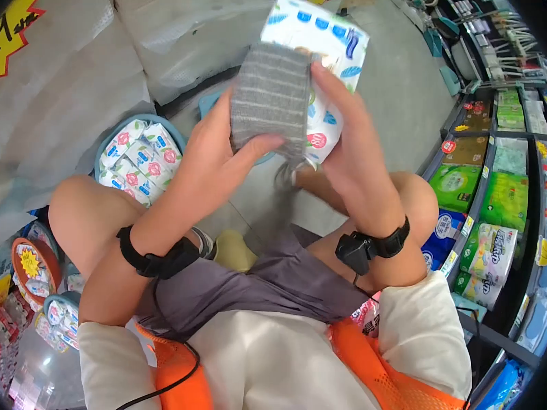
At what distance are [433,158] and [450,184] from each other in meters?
0.282

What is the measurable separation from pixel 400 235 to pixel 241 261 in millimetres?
452

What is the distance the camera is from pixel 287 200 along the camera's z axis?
771 mm

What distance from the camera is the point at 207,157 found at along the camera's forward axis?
0.183 meters

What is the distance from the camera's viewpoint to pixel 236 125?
18.5 centimetres

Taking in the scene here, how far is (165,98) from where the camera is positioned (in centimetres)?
47.0

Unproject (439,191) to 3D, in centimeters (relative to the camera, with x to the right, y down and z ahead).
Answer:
(83.1, -6.4, 80.2)

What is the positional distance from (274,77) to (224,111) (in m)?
0.056

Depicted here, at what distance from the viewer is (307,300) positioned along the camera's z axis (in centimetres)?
40.9

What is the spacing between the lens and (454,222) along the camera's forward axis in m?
0.638

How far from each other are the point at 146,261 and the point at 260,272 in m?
0.326

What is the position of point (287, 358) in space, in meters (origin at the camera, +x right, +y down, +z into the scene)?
(0.019, 0.176, 0.194)

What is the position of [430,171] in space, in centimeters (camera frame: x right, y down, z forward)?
(91.1, -18.9, 95.8)

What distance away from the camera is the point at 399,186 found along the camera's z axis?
0.311 meters

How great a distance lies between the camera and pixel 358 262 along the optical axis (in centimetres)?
24.5

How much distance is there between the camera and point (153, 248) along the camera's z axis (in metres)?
0.199
